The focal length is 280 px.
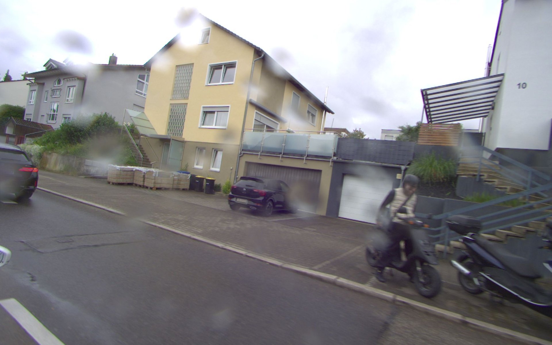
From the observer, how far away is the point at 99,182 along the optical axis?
1585 centimetres

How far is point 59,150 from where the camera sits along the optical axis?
19.5 metres

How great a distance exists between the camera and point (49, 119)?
32021 millimetres

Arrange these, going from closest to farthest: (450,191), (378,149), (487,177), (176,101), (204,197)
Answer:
(487,177), (450,191), (378,149), (204,197), (176,101)

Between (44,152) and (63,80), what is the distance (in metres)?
15.6

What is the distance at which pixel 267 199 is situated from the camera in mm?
10644

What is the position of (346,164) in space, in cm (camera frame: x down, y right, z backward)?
(-74, 332, -1372)

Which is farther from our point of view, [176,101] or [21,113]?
[21,113]

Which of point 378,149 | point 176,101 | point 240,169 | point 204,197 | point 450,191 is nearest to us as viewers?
point 450,191

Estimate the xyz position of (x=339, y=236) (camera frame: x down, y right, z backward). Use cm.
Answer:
(167, 193, -880)

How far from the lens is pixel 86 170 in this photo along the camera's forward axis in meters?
17.8

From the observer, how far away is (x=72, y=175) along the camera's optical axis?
1739 cm

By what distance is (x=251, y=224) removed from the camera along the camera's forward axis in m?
8.97

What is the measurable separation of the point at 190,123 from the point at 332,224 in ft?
41.8

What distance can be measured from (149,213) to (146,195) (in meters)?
4.74

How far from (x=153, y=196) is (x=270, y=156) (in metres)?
6.39

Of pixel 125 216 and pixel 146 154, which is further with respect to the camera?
pixel 146 154

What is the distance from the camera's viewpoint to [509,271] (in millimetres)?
4092

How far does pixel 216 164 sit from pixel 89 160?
7.87 meters

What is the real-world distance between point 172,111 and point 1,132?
26812mm

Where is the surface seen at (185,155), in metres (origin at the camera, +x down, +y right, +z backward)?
(-1.60, -6.34, -19.50)

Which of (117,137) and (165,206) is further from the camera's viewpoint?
(117,137)

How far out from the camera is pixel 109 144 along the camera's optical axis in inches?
798
